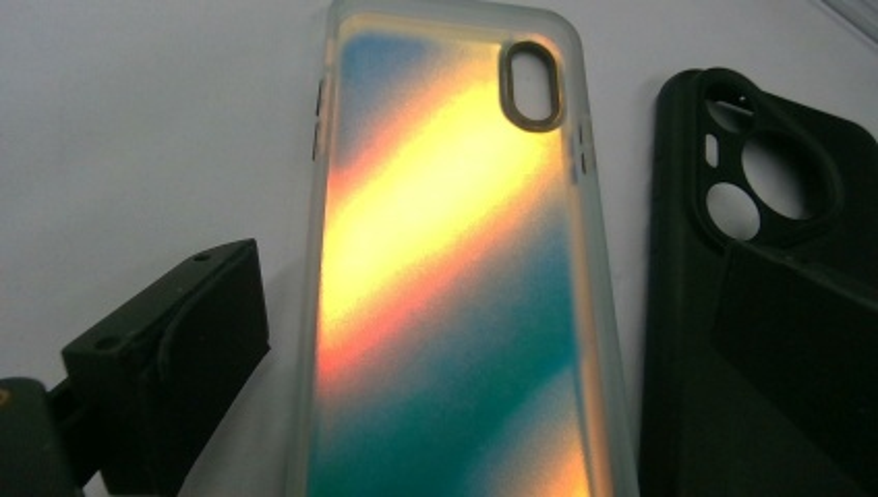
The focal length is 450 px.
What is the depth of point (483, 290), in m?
0.114
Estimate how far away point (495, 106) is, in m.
0.134
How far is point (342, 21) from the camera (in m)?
0.134
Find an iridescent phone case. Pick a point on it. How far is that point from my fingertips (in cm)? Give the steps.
Where the fingertips would meet: pixel (479, 256), depth ≈ 11.2 cm
Iridescent phone case: pixel (456, 280), depth ≈ 10.8 cm
Forward = object depth − fingertip depth = 10.8 − 11.2 = -0.4 cm
Right of the fingertips ≈ -0.6 cm
Down from the fingertips ≈ 0.6 cm
Total distance = √(forward² + right² + down²) = √((-0.4)² + (-0.6)² + 0.6²) = 0.9 cm
